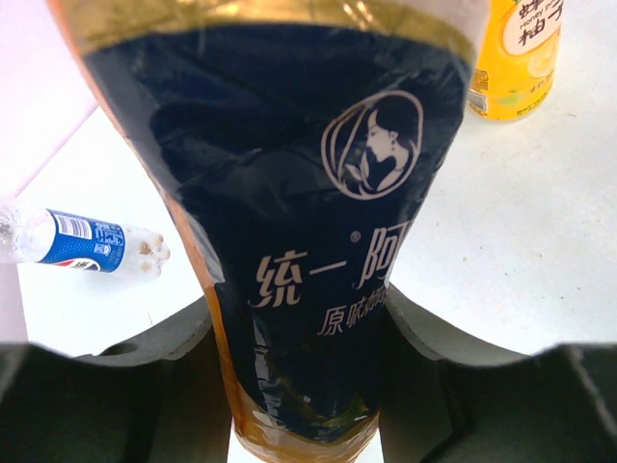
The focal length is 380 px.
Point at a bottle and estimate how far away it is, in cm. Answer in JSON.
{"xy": [40, 235], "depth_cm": 34.1}
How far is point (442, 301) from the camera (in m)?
0.32
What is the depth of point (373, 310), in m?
0.09
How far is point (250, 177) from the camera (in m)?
0.06
